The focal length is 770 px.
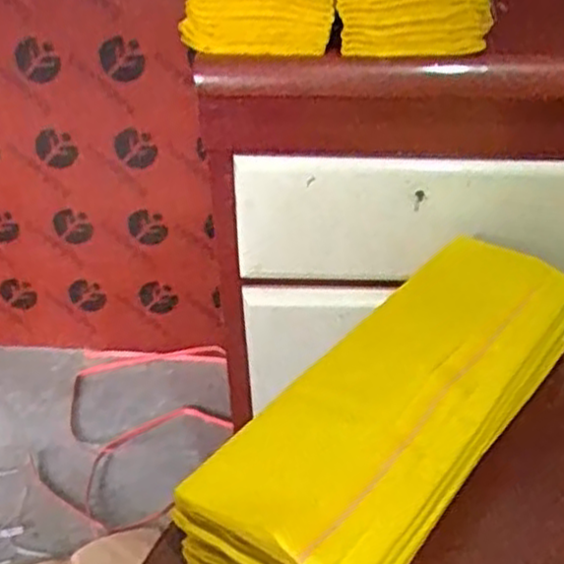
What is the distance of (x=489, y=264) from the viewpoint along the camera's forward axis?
630 mm

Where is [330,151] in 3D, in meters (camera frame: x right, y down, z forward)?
(0.044, -0.118, 0.695)

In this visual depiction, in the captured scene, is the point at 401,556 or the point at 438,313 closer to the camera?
the point at 401,556

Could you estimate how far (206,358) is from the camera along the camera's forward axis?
148.2 cm

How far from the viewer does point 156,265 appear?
56.23 inches

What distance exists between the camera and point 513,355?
0.56 m

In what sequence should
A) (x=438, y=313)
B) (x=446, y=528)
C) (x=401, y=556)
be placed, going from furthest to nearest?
(x=438, y=313)
(x=446, y=528)
(x=401, y=556)

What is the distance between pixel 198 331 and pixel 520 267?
0.94 metres

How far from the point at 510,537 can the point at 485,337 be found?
0.455 feet

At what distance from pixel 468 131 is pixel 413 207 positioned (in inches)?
3.32

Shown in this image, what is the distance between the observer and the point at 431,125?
0.66 m

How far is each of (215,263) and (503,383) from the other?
92.1 centimetres

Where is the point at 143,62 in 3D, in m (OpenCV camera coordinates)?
(-0.215, -0.340, 1.186)

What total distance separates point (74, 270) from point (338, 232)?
0.87 metres

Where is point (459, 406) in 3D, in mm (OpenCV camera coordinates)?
(116, 81, 505)

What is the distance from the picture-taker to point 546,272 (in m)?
0.64

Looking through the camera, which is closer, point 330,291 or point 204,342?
point 330,291

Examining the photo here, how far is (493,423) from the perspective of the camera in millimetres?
524

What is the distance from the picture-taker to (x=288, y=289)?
0.76 m

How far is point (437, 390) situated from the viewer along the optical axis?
50.5 cm

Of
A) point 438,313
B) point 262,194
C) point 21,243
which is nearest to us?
point 438,313

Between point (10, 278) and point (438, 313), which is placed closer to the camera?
point (438, 313)

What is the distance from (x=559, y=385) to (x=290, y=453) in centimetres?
28.2
